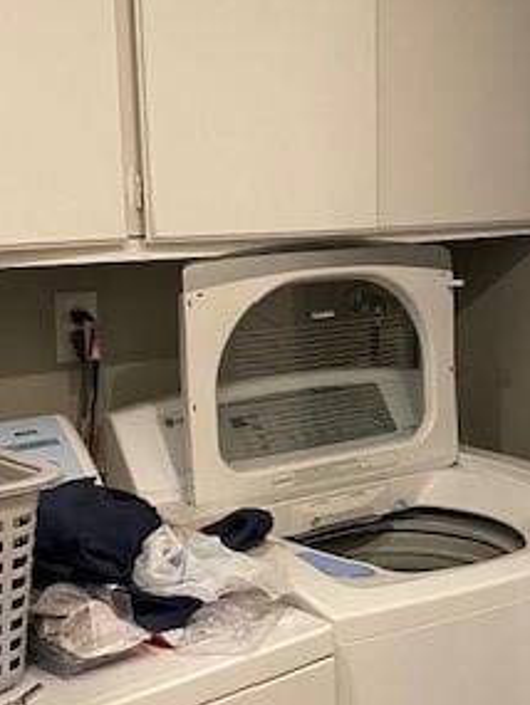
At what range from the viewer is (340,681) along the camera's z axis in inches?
61.3

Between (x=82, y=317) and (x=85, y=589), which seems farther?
(x=82, y=317)

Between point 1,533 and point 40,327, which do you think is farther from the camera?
point 40,327

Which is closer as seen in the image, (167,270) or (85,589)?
(85,589)

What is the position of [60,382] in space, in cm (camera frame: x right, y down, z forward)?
(-37, 5, 217)

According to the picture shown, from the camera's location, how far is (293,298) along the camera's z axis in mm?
2090

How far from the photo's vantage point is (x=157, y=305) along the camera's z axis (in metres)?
2.26

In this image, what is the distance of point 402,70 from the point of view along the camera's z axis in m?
2.05

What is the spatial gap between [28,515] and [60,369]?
0.85m

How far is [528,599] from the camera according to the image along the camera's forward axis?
1.71m

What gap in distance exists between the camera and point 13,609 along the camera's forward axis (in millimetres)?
1359

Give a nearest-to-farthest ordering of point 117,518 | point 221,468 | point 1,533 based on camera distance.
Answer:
point 1,533 < point 117,518 < point 221,468

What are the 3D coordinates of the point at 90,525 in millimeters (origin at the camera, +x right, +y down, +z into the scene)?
(-222, 222, 1521)

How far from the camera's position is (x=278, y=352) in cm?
210

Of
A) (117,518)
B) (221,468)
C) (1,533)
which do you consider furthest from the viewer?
(221,468)

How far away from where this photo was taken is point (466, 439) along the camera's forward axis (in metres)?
2.76

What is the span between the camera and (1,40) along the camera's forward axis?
163cm

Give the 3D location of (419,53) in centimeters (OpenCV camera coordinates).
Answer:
(27, -53, 207)

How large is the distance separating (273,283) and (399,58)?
1.52 ft

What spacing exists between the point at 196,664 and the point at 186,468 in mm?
568

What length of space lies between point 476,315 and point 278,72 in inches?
39.0

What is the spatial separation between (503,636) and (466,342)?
113cm

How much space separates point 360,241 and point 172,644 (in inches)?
35.3
